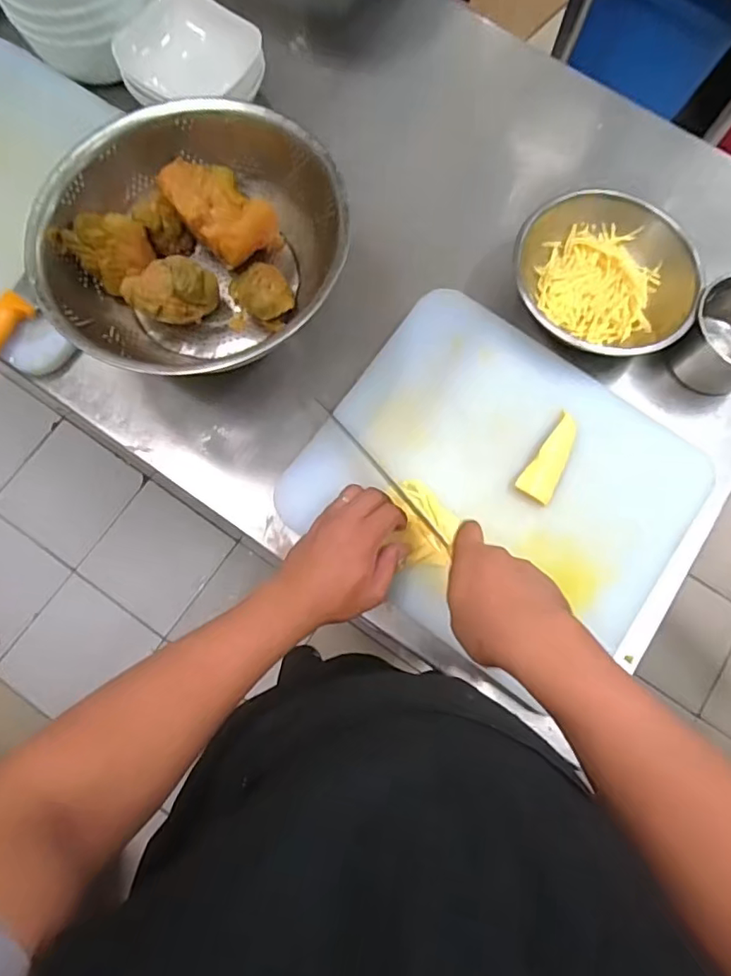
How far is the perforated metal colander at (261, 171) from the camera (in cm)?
57.5
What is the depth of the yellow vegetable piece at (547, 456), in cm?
61.4
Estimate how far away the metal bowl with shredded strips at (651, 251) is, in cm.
65.1
